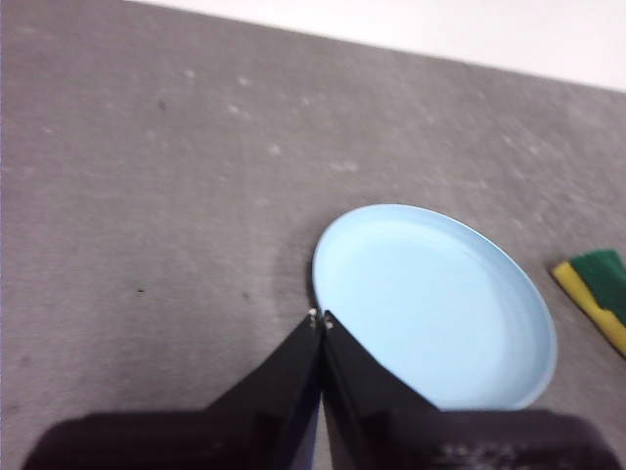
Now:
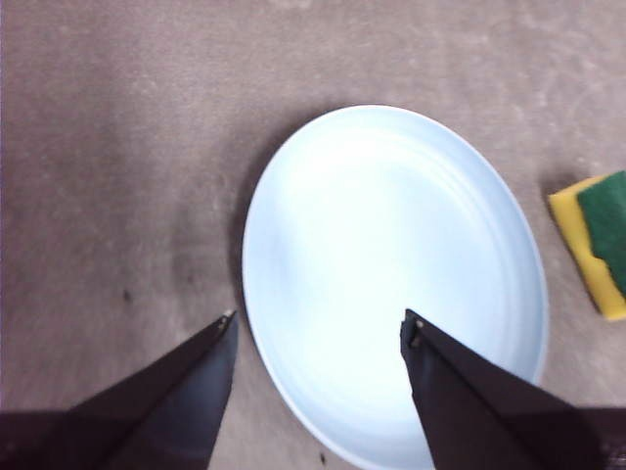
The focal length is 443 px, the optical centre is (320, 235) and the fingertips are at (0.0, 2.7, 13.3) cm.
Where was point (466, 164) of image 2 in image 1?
[472, 240]
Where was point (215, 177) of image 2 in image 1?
[298, 244]
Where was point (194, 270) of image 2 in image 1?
[284, 288]
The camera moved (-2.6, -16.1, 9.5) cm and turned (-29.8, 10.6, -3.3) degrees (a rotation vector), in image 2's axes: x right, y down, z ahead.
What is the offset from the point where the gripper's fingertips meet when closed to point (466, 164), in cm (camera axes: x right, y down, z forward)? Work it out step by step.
Match in image 1: (472, 240)
Lens distortion: small
Without the rotation = (472, 240) rotated by (29.8, -10.6, 3.3) degrees = (404, 1)
Parallax in y = 1 - 164 = -163 px
Pixels from centre = 1 - 235 = -234 px
Depth = (focal length * move down - pixels from centre * move ahead) / parallax = (443 * (-16.1) - (-234) * 9.5) / (-163) = (-7132.3 - (-2223)) / (-163) = -4909.3 / (-163) = 30.1 cm
Right of the camera = (x - centre x) * depth / focal length = (466 - 320) * 30.1 / 443 = 9.9 cm
Down from the camera = (y - centre y) * depth / focal length = (164 - 235) * 30.1 / 443 = -4.8 cm
Offset = (right, down, depth) - fingertips = (9.9, -4.8, 30.1) - (0.0, 2.7, 13.3) = (9.9, -7.5, 16.8) cm
Would closing now pinch that exact spot? no
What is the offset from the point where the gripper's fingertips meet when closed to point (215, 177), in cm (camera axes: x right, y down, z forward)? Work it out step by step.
Match in image 1: (298, 244)
Lens distortion: small
Without the rotation = (298, 244) rotated by (29.8, -10.6, 3.3) degrees = (210, -16)
Parallax in y = -16 - 177 = -193 px
Pixels from centre = -16 - 235 = -251 px
Depth = (focal length * move down - pixels from centre * move ahead) / parallax = (443 * (-16.1) - (-251) * 9.5) / (-193) = (-7132.3 - (-2384.5)) / (-193) = -4747.8 / (-193) = 24.6 cm
Right of the camera = (x - centre x) * depth / focal length = (215 - 320) * 24.6 / 443 = -5.8 cm
Down from the camera = (y - centre y) * depth / focal length = (177 - 235) * 24.6 / 443 = -3.2 cm
Offset = (right, down, depth) - fingertips = (-5.8, -3.2, 24.6) - (0.0, 2.7, 13.3) = (-5.8, -5.9, 11.3) cm
Would closing now pinch that exact spot? no
